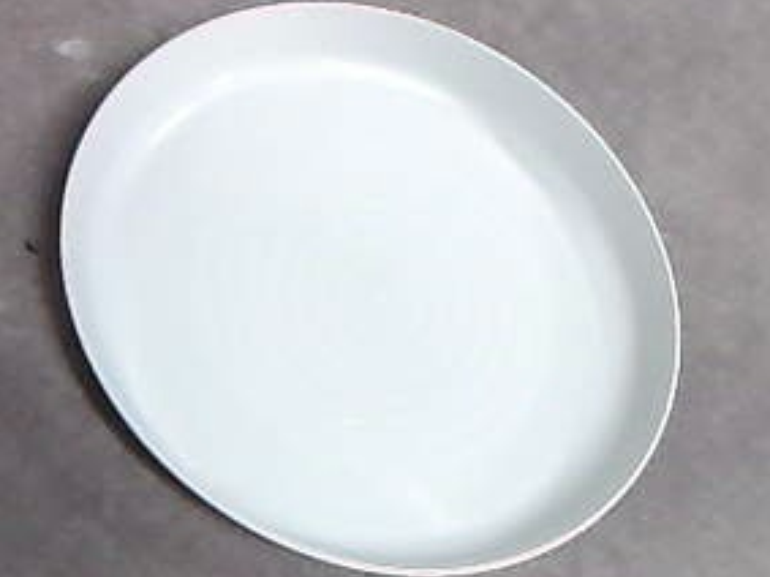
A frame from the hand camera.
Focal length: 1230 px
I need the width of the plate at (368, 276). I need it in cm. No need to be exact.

roughly 19 centimeters

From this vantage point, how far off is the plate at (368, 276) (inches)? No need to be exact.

roughly 15 inches

